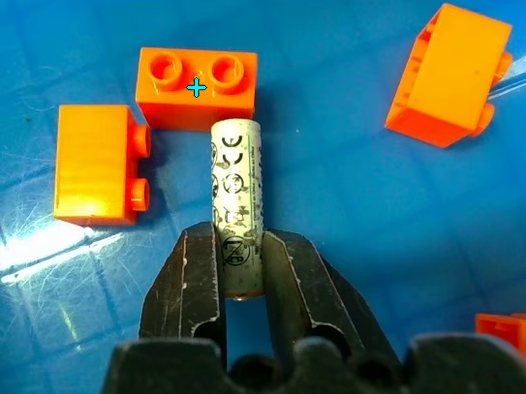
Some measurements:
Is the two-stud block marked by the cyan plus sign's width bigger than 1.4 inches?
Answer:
no
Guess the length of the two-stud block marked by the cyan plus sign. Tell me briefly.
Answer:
It's 1.2 inches long.
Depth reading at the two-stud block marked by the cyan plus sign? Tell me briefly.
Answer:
Roughly 3.8 inches from the viewpoint.
